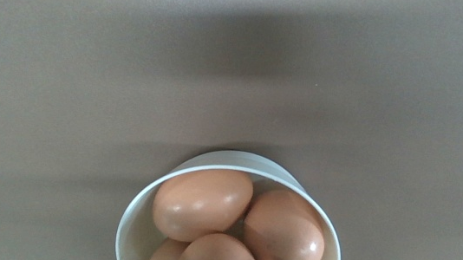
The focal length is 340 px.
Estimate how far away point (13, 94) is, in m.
0.19
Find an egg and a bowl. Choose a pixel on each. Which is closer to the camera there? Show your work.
Egg: at (197, 204), depth ≈ 16.9 cm
Bowl: at (139, 237), depth ≈ 19.1 cm
Depths: 16.9 < 19.1
Answer: egg
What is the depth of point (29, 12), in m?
0.17
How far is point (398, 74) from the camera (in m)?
0.17
